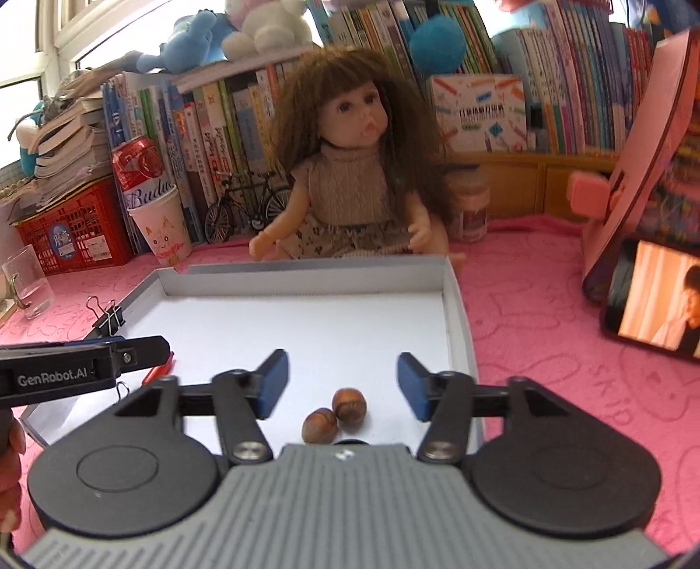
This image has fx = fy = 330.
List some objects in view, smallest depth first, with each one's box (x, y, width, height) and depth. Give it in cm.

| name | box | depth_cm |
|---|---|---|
| brown round nut | [301, 408, 37, 36] | 16.0 |
| brown round nut | [332, 388, 35, 37] | 16.9 |
| black binder clip | [85, 296, 40, 41] | 24.3 |
| white tray | [21, 256, 456, 200] | 25.3 |
| doll with brown hair | [250, 48, 204, 212] | 29.6 |
| red soda can | [112, 136, 59, 73] | 33.3 |
| paper cup | [128, 186, 64, 80] | 37.7 |
| miniature black bicycle | [204, 170, 86, 74] | 43.3 |

